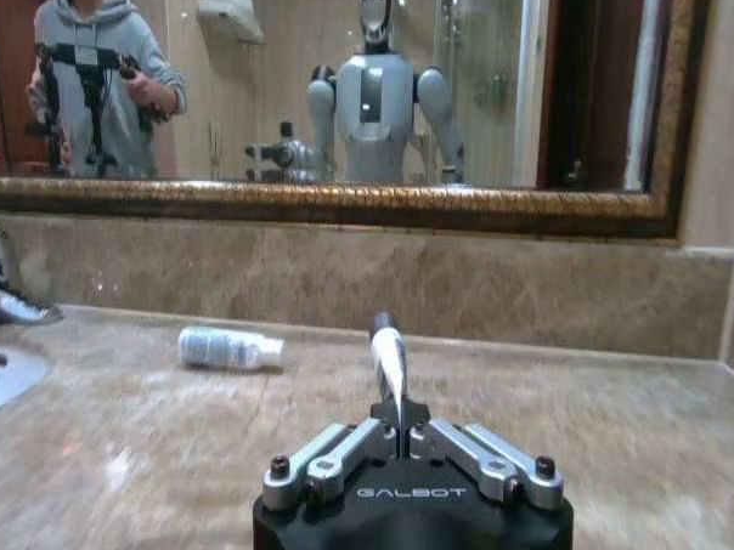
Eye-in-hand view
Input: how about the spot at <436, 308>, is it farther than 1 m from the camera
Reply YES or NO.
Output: NO
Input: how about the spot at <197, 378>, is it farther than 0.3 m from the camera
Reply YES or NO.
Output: YES
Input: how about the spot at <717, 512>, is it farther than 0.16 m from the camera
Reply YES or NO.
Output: YES
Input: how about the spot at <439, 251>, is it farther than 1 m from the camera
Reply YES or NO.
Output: NO
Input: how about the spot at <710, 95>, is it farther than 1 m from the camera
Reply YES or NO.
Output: NO
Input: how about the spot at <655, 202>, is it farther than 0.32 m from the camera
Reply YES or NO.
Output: YES
